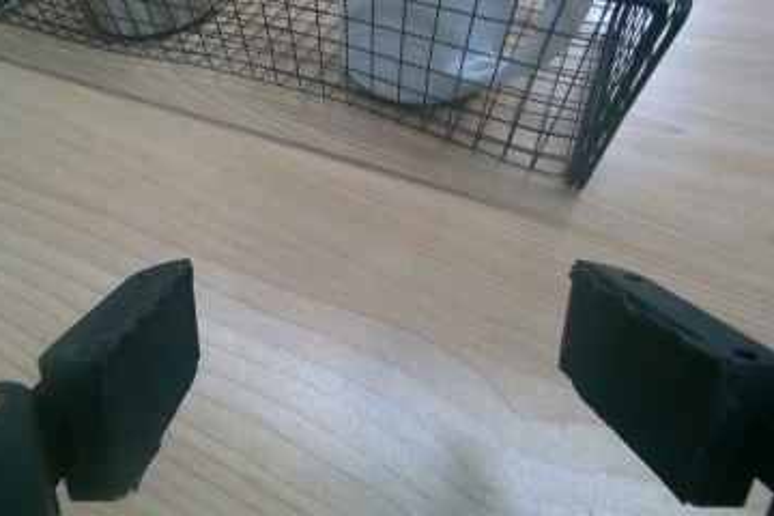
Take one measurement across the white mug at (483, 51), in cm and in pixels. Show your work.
Physical size ~ 9.4 cm
Edge pixels: (345, 51), (560, 51)
Size in the image = 560 - 345 = 215 px
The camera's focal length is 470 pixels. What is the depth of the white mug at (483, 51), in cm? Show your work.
Depth = focal length * physical size / size in the image = 470 * 9.4 / 215 = 20.5 cm
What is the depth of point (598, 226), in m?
0.186
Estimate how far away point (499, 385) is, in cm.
15.3
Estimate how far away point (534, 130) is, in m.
0.207
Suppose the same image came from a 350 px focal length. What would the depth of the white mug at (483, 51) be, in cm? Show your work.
Depth = focal length * physical size / size in the image = 350 * 9.4 / 215 = 15.3 cm
